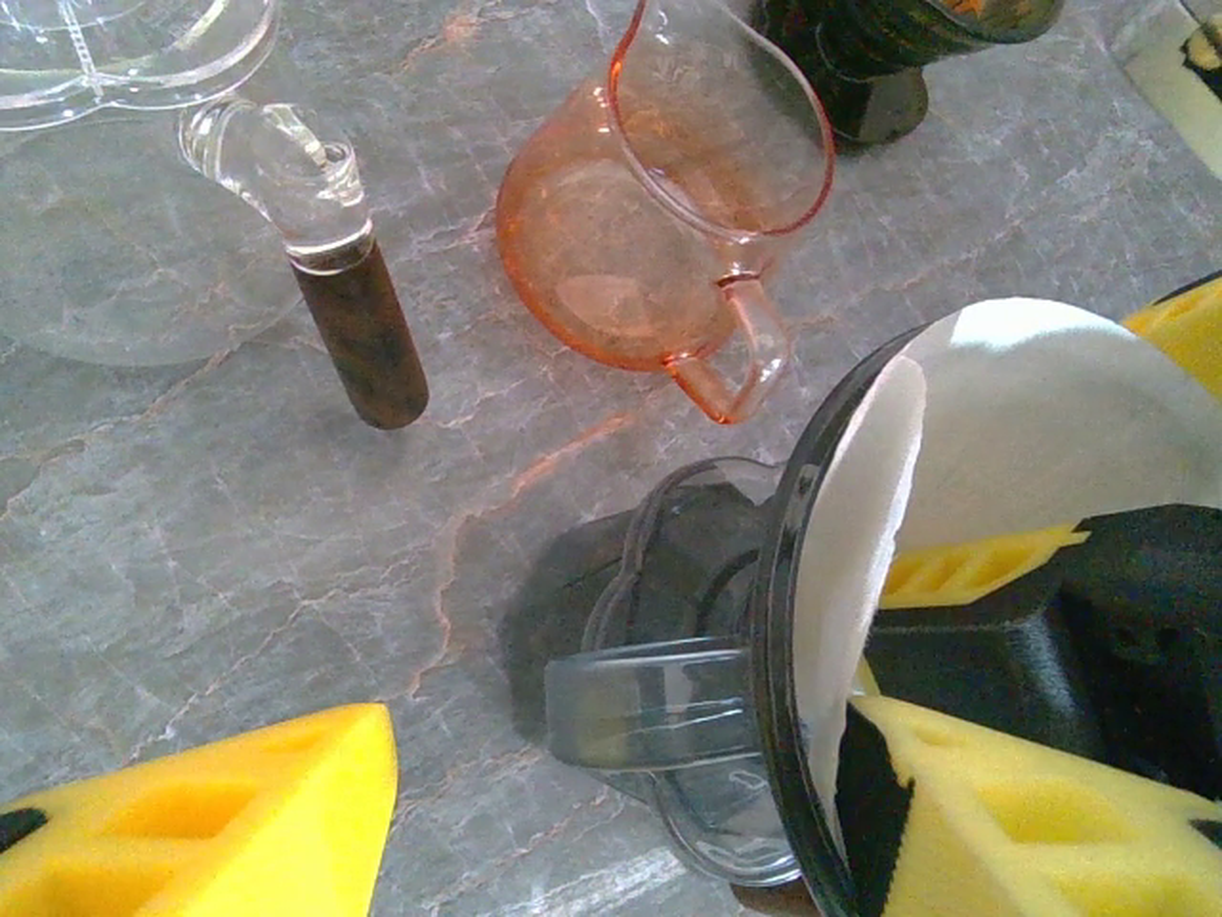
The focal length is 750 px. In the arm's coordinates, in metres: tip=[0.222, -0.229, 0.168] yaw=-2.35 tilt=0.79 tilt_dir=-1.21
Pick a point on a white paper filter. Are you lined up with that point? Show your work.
White paper filter: pixel (1032, 421)
Where the gripper would land, going straight down: (423, 690)
Error right in the image ~ 0.072 m
Error up in the image ~ 0.047 m
Image right, in the arm's axes = (cos(yaw), sin(yaw)) = (cos(-2.35), sin(-2.35)) = (-0.703, -0.711)
Image up, in the arm's axes = (-sin(yaw), cos(yaw)) = (0.711, -0.703)
Move = error right * image right + error up * image up = 0.072 * (-0.703, -0.711) + 0.047 * (0.711, -0.703) = (-0.017, -0.084) m
New position = tip + move = (0.222, -0.229) + (-0.017, -0.084) = (0.205, -0.313) m
Length of the move = sqrt((-0.017)**2 + (-0.084)**2) = 0.086 m
Lined up (within 0.02 m)? 0.086 >= 0.02, so no
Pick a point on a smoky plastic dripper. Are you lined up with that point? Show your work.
Smoky plastic dripper: pixel (659, 574)
Where the gripper would land, going straight down: (423, 690)
Error right in the image ~ 0.037 m
Error up in the image ~ 0.028 m
Image right, in the arm's axes = (cos(yaw), sin(yaw)) = (cos(-2.35), sin(-2.35)) = (-0.703, -0.711)
Image up, in the arm's axes = (-sin(yaw), cos(yaw)) = (0.711, -0.703)
Move = error right * image right + error up * image up = 0.037 * (-0.703, -0.711) + 0.028 * (0.711, -0.703) = (-0.006, -0.046) m
New position = tip + move = (0.222, -0.229) + (-0.006, -0.046) = (0.216, -0.275) m
Length of the move = sqrt((-0.006)**2 + (-0.046)**2) = 0.046 m
Lined up (within 0.02 m)? 0.046 >= 0.02, so no
